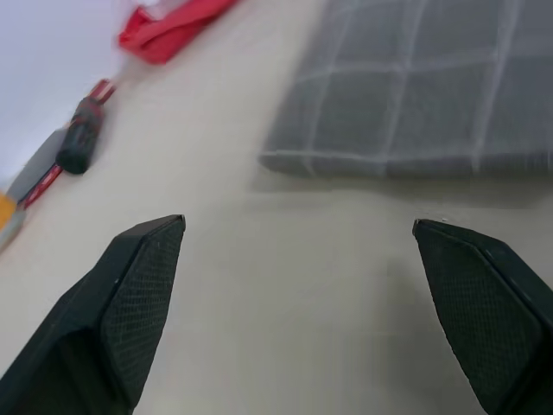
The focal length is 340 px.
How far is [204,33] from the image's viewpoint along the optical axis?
38.7 cm

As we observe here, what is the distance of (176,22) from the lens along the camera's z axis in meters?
0.381

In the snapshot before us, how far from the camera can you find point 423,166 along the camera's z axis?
0.400 ft

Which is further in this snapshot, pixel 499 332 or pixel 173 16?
pixel 173 16

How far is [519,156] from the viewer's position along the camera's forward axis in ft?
0.343

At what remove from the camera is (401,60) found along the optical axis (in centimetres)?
14.5

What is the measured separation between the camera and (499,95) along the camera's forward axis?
0.383 ft

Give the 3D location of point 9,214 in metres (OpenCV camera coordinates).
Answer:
(-0.312, 0.007, 0.392)

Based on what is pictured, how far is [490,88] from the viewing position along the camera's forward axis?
0.120 meters

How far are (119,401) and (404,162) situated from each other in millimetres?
113

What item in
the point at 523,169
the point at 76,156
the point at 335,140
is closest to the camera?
the point at 523,169

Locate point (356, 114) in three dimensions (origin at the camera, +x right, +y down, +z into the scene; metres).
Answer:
(0.035, -0.041, 0.147)

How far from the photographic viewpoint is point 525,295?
0.194ft

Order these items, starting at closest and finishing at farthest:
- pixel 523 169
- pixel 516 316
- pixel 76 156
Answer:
pixel 516 316, pixel 523 169, pixel 76 156

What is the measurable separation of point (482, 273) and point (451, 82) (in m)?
0.090

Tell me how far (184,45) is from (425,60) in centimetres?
34.1

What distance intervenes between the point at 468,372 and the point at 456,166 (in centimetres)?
6.9

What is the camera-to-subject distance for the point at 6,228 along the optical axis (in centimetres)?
38.4

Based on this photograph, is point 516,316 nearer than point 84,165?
Yes

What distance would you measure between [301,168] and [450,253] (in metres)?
0.085

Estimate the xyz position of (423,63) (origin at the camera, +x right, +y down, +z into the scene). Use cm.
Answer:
(6.1, -6.0, 13.9)

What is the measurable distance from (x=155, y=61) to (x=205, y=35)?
0.241 feet

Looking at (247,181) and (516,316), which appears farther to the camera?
(247,181)
